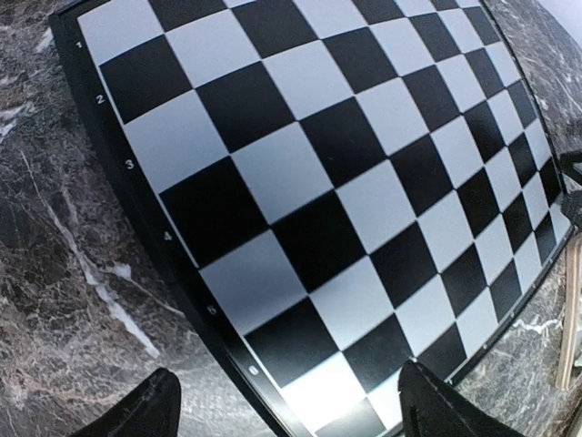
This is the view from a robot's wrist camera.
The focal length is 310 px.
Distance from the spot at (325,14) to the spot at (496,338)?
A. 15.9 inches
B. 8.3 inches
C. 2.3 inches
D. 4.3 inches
B
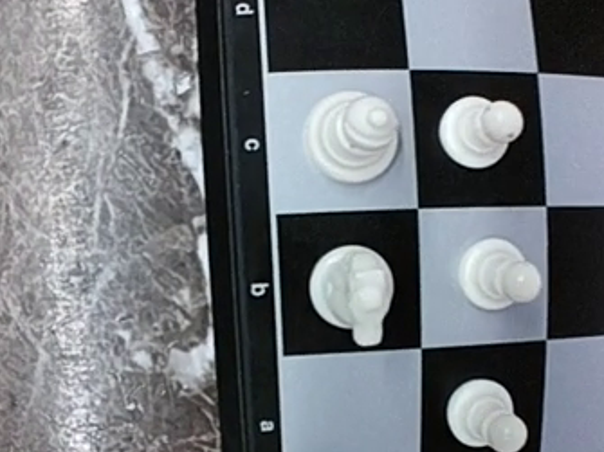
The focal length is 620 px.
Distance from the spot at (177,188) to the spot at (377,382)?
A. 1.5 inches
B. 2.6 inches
B
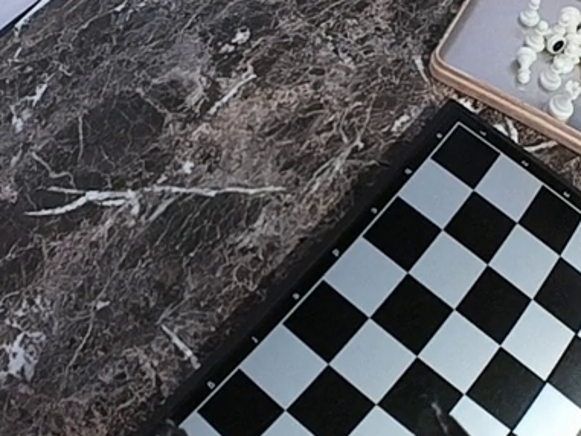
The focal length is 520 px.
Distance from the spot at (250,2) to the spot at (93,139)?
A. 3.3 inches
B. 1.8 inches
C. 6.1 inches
C
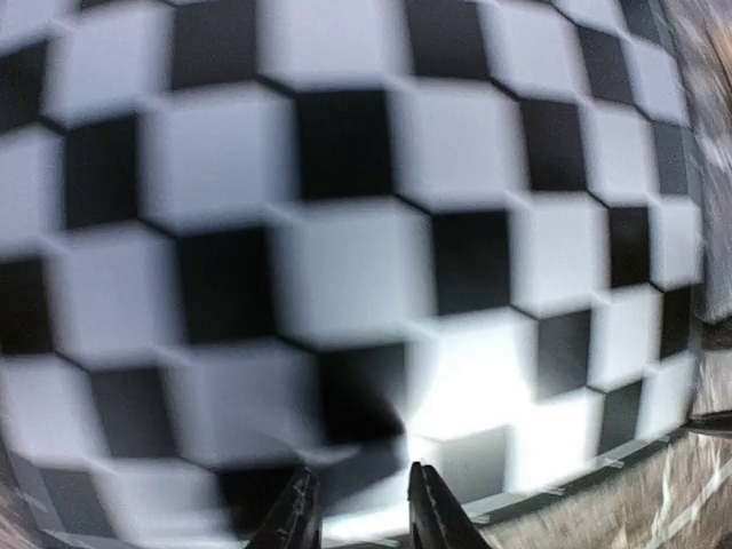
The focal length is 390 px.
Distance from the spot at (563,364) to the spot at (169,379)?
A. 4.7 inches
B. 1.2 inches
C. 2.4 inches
A
